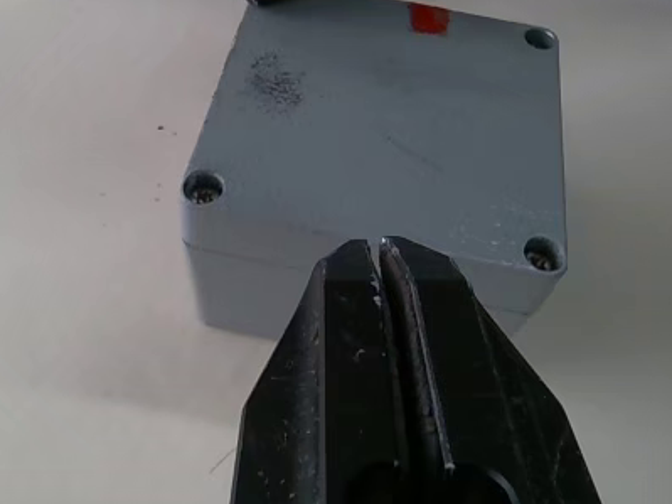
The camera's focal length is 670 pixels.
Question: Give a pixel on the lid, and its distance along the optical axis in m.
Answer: (388,127), 0.141 meters

